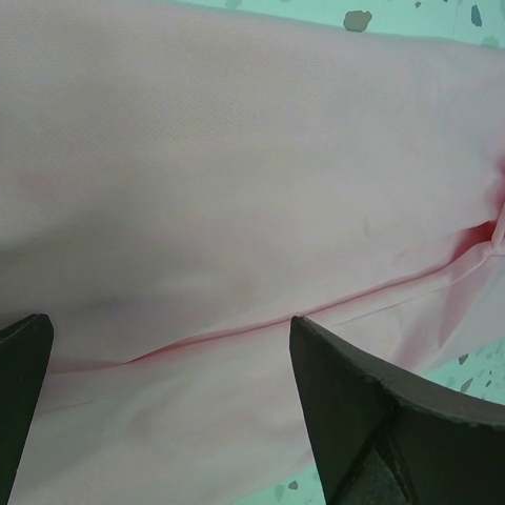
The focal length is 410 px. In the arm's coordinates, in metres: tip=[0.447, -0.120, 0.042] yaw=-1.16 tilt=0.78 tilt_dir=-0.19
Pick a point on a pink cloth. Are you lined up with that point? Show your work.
Pink cloth: at (167, 178)
Going straight down, the gripper lands at: (137, 300)
Error right in the picture ≈ 0.013 m
Error up in the picture ≈ 0.051 m
Picture right, in the arm's axes = (cos(yaw), sin(yaw)) = (cos(-1.16), sin(-1.16)) = (0.399, -0.917)
Picture up, in the arm's axes = (-sin(yaw), cos(yaw)) = (0.917, 0.399)
Move = error right × picture right + error up × picture up = 0.013 × (0.399, -0.917) + 0.051 × (0.917, 0.399) = (0.052, 0.008) m
New position = tip + move = (0.447, -0.120) + (0.052, 0.008) = (0.499, -0.112) m
Length of the move = √(0.052² + 0.008²) = 0.053 m
Lined up (within 0.02 m)? 0.053 ≥ 0.02, so no
